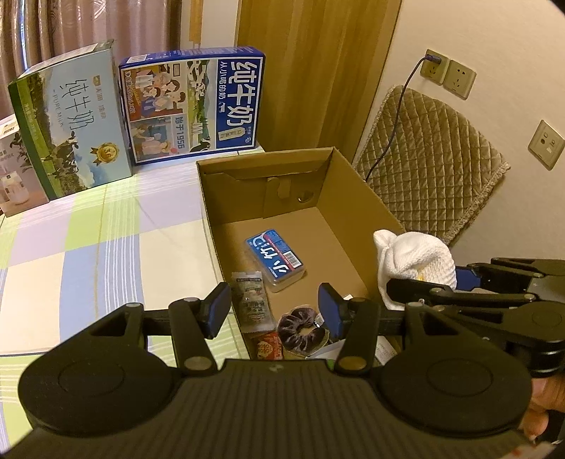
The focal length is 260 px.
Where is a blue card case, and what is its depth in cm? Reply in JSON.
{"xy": [275, 260], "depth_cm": 36.0}
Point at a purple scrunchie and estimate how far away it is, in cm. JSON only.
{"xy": [302, 328], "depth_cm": 29.3}
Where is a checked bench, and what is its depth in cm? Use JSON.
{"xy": [88, 240], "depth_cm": 36.8}
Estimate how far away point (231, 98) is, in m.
0.486
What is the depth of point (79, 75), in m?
0.285
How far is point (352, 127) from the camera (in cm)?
85.7
